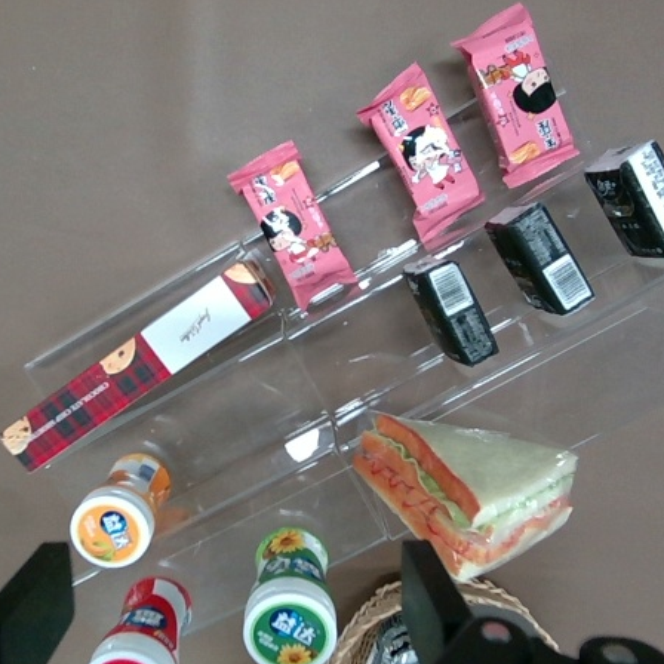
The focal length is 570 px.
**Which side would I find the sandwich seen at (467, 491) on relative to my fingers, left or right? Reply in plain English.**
The lateral correction needed for the sandwich seen at (467, 491) is to the right.

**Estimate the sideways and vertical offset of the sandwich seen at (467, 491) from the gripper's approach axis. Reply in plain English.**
The sideways and vertical offset from the gripper's axis to the sandwich seen at (467, 491) is 4.2 inches right and 1.4 inches down.

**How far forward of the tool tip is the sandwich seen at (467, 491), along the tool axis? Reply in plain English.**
The approach-axis offset between the TCP and the sandwich seen at (467, 491) is 5.3 inches.

